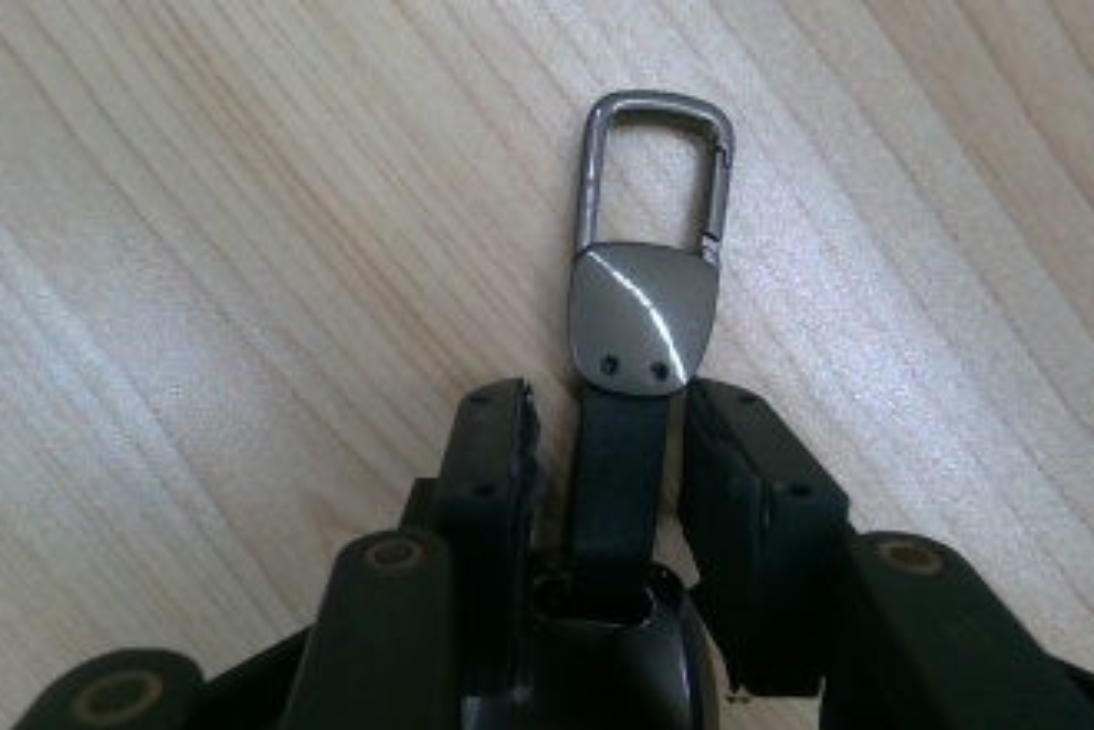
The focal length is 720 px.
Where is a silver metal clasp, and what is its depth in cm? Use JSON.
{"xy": [641, 283], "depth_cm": 8.5}
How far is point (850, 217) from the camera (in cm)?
10.8
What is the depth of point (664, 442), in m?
0.09
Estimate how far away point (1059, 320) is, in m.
0.11
